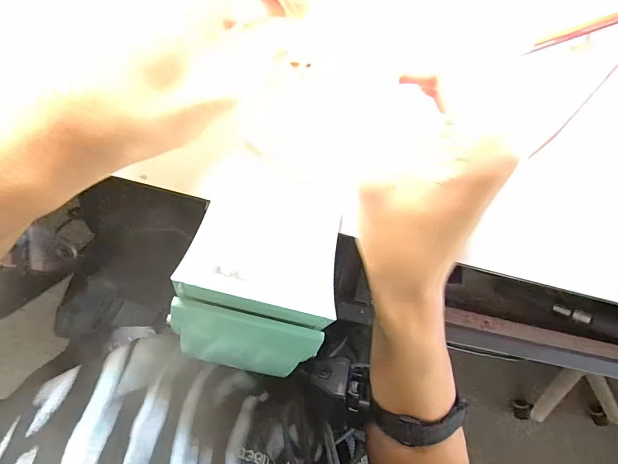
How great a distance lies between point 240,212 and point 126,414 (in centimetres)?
16.4

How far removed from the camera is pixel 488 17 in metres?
0.25

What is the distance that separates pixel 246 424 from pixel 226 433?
18 millimetres

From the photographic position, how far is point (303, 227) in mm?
218

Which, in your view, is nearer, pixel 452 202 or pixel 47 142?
pixel 47 142

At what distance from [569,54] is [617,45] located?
0.131 ft

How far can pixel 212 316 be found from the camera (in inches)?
6.99

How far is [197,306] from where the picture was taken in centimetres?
17.5

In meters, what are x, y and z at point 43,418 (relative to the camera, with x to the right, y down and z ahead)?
(-0.152, 0.107, 0.210)

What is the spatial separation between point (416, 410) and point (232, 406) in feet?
0.51

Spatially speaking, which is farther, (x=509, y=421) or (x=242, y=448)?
(x=509, y=421)

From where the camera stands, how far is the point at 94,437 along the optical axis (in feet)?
0.73

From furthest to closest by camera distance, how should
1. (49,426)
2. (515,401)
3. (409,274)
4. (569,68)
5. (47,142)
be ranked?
(515,401) > (569,68) > (49,426) > (409,274) > (47,142)

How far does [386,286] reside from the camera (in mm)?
191

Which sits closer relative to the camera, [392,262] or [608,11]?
[392,262]

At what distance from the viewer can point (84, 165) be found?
12.9 centimetres

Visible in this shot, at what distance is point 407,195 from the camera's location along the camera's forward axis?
164 mm

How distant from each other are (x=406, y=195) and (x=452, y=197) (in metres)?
0.02

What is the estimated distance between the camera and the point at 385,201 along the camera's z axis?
16.8 cm

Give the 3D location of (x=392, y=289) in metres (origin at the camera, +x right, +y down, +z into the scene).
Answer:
(0.045, 0.030, 0.190)

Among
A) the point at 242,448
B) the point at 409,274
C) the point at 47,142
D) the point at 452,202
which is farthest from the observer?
the point at 242,448

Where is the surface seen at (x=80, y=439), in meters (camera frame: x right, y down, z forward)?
(-0.135, 0.123, 0.217)

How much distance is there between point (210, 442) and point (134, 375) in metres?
0.08
